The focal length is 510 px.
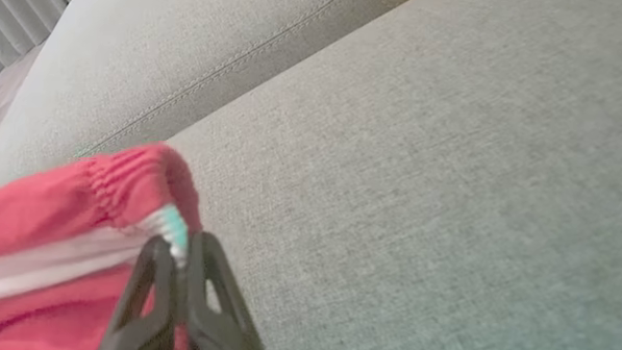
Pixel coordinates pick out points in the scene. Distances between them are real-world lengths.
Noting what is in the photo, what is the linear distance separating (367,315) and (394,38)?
0.169 metres

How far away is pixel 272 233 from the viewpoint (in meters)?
0.185

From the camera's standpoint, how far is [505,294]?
5.38 inches

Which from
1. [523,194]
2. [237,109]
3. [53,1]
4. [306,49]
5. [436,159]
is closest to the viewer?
[523,194]

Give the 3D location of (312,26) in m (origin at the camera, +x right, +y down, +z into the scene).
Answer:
(-0.001, -0.131, 0.477)

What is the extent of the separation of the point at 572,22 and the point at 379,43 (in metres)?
0.088

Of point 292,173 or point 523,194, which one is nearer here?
point 523,194

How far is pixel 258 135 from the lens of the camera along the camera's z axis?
0.825 feet

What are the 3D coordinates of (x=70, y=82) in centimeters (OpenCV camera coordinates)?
(-28.4, -11.4, 57.6)

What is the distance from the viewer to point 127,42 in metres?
0.571

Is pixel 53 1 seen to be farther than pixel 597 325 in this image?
Yes

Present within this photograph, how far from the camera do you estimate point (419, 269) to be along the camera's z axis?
0.151 meters

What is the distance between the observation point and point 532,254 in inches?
5.61

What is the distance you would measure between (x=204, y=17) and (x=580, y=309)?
1.545 feet

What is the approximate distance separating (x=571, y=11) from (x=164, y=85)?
1.167ft

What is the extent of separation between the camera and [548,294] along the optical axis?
0.133m

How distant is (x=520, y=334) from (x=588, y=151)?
2.38 inches

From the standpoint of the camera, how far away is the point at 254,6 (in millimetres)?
501

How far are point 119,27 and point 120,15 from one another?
0.064 m

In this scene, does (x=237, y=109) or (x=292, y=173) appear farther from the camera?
(x=237, y=109)

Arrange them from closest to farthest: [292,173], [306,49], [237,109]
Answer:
[292,173] → [237,109] → [306,49]

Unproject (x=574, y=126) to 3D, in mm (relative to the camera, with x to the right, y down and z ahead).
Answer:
(73, -13, 170)

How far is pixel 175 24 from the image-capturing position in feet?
1.793
